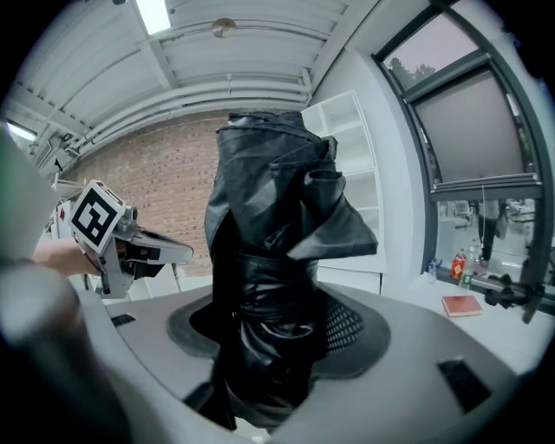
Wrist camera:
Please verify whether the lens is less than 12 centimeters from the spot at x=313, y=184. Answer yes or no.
yes
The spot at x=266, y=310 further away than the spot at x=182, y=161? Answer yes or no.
no
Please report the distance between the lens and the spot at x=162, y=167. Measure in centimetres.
around 128.2 centimeters
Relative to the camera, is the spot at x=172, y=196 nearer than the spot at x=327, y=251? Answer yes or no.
no
